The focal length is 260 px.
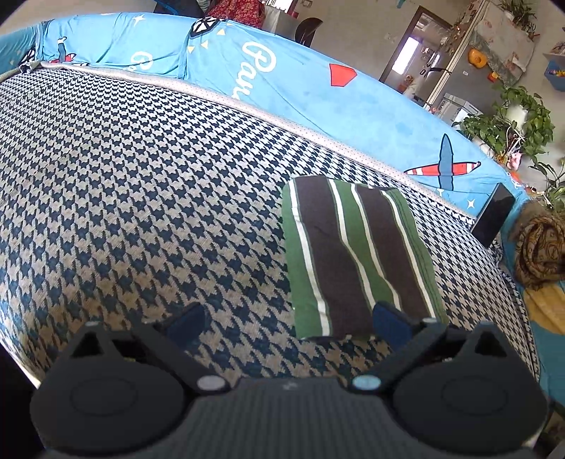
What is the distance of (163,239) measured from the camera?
0.771 feet

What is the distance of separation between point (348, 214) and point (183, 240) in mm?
178

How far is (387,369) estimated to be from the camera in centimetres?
6.6

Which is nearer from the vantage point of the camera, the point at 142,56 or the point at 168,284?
the point at 168,284

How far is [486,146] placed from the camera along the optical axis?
1.128 meters

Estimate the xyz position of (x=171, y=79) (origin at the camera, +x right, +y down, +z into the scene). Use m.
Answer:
(-0.265, -0.372, 0.470)

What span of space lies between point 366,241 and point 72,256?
29.8cm

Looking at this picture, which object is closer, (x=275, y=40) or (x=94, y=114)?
(x=94, y=114)

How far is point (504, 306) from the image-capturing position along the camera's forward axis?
367mm

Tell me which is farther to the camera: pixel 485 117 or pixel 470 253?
pixel 485 117

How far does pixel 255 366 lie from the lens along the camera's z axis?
18.5 cm

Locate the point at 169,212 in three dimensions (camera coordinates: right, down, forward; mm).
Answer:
(-128, -34, 262)

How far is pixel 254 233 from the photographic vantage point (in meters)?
0.283

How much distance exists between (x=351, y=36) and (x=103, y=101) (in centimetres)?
426.8

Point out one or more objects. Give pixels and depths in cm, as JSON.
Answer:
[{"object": "blue backrest cover", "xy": [310, 95], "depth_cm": 48.8}]

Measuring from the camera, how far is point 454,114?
1.384 m

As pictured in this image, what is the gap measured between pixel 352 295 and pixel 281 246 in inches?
3.84

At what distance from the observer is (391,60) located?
3264mm
